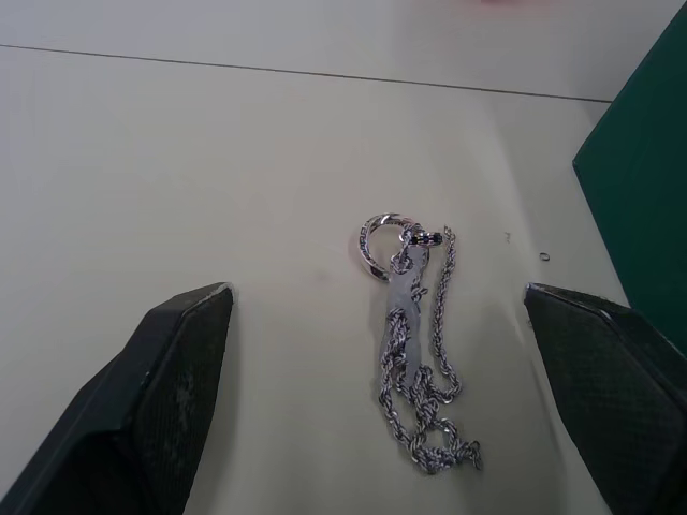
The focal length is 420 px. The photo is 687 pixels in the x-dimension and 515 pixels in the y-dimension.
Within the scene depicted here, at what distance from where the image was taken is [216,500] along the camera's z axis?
0.263ft

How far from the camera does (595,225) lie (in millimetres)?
135

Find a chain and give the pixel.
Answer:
[399,328]

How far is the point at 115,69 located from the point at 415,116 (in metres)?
0.116

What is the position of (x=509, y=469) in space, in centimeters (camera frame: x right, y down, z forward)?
(3.5, 4.5, 8.8)

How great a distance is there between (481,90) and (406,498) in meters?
0.155

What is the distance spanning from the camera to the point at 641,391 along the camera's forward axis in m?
0.061

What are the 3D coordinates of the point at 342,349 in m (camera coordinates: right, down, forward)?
(0.000, 0.022, 0.100)

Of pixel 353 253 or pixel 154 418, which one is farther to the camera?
pixel 353 253

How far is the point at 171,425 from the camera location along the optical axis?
63 millimetres

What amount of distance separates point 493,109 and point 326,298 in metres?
0.110

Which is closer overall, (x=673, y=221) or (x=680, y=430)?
(x=680, y=430)

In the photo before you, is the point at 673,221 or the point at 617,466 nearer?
the point at 617,466

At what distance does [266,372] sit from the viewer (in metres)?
0.096

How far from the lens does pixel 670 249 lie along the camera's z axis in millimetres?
102

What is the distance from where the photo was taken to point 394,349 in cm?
10.1

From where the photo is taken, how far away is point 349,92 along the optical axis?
0.539 ft

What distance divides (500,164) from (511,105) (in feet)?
0.128
